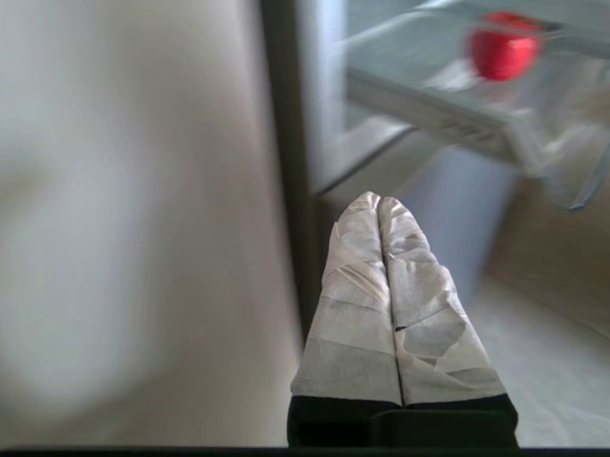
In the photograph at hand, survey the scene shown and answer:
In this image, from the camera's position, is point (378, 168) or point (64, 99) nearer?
point (64, 99)

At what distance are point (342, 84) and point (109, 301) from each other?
12.18 inches

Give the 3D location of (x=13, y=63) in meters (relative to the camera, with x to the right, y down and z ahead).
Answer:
(-0.145, -0.083, 0.221)

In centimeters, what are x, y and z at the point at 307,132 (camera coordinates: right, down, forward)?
(0.3, -9.0, 39.0)

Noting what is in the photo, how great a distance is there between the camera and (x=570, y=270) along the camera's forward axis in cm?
133.2

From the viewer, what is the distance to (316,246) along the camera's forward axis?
1.609 feet

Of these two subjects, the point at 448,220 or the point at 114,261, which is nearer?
the point at 114,261

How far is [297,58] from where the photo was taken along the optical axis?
1.129 ft

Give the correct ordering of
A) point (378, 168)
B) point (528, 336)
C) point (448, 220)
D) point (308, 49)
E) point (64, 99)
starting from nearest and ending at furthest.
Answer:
point (64, 99)
point (308, 49)
point (378, 168)
point (448, 220)
point (528, 336)

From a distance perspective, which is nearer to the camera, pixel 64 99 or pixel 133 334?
pixel 64 99

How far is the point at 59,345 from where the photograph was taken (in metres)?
0.314

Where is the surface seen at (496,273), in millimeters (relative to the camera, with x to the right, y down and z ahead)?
(648, 151, 1348)

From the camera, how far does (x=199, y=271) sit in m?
0.392

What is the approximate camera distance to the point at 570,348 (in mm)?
1141

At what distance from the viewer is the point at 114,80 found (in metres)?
0.258

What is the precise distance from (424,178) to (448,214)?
181mm

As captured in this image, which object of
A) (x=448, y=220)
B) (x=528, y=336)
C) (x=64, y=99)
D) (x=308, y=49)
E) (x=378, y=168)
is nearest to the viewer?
(x=64, y=99)

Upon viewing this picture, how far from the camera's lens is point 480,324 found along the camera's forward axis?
1.221m

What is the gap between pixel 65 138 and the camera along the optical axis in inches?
10.01

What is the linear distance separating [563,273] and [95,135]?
1.468m

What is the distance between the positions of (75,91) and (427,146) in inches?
13.93

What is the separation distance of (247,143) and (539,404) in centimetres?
110.2

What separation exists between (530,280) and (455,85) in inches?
42.59
